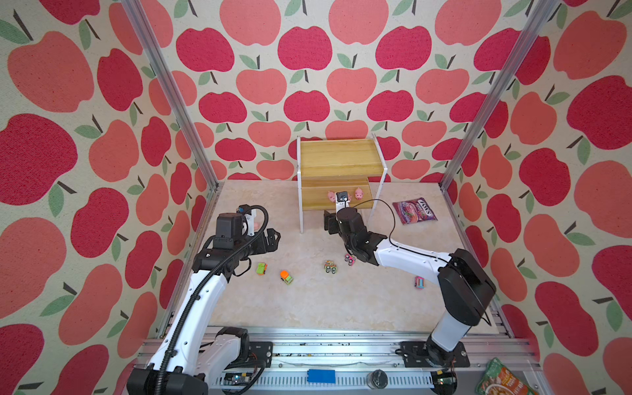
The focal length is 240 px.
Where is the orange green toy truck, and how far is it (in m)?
(284, 275), 0.892 m
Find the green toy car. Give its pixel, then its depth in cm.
(261, 270), 91.8 cm
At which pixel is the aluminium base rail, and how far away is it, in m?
(318, 355), 0.768 m
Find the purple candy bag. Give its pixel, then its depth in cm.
(417, 209), 108.9 cm
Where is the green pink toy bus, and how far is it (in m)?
(329, 267), 0.918 m
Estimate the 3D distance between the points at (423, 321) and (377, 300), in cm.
16.1
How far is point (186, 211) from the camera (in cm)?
102.4
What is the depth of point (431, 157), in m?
1.16
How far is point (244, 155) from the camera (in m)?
1.14
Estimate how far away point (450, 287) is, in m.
0.46
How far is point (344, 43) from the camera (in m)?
0.82
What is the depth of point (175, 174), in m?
0.94
